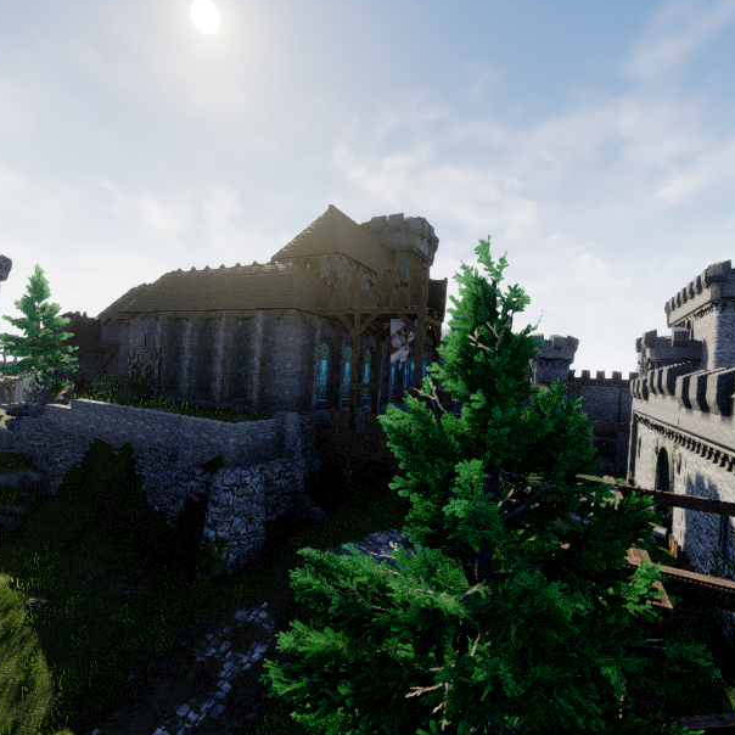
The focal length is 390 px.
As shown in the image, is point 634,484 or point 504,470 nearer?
point 504,470

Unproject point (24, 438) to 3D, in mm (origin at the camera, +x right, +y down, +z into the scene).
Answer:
(-22287, 4621, 25423)

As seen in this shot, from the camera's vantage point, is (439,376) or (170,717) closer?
(439,376)

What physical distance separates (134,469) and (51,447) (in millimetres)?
8449

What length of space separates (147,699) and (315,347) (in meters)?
16.6

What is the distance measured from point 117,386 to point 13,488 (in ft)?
31.7

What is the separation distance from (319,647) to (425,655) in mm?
1553

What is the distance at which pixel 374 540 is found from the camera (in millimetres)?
17156

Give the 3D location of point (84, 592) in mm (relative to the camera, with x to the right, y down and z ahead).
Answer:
(-11064, 8765, 15147)

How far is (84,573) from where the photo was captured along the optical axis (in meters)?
16.3

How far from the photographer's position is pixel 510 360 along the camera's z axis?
13.0ft

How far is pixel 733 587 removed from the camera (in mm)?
5565

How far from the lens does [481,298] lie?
159 inches

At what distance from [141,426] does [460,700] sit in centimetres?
2153

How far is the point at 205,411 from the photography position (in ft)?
75.9

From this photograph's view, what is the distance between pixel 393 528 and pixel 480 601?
16.2 metres

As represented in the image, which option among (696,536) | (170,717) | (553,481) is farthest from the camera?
(696,536)

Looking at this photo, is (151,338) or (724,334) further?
(724,334)

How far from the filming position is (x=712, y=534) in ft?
62.8

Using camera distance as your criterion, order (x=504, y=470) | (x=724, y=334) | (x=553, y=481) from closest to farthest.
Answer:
(x=553, y=481) → (x=504, y=470) → (x=724, y=334)

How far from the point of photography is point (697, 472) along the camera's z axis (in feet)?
71.9

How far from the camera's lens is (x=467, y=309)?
4.33 metres

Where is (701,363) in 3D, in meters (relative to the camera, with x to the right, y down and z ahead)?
(37.04, -0.49, 42.92)
